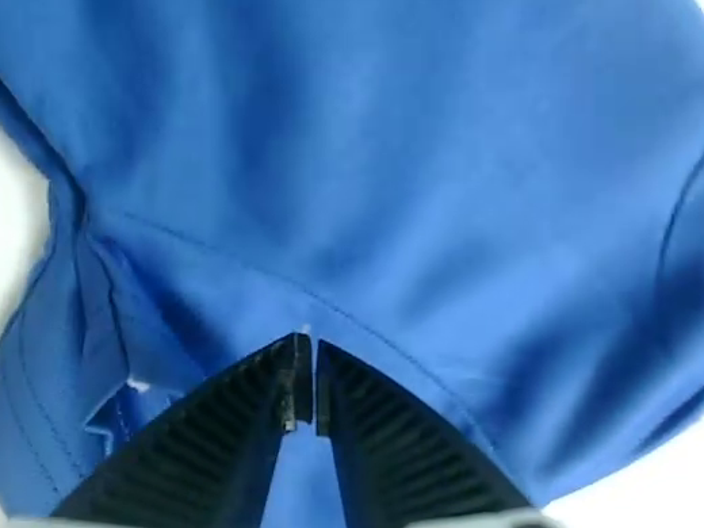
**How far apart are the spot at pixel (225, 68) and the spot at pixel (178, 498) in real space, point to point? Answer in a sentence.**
As the crow flies, the spot at pixel (225, 68) to the spot at pixel (178, 498) is 9.9 cm.

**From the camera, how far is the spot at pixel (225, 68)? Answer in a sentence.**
The distance from the camera to the spot at pixel (225, 68) is 14.4 cm.

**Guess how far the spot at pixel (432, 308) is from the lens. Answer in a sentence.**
The estimated depth of the spot at pixel (432, 308) from the camera is 16.6 cm.

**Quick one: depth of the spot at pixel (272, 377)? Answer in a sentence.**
The distance between the lens and the spot at pixel (272, 377) is 11.6 cm.

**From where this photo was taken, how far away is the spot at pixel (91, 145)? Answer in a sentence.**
The camera is separated from the spot at pixel (91, 145) by 14.1 cm.

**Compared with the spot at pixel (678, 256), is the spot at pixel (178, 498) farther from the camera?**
Nope

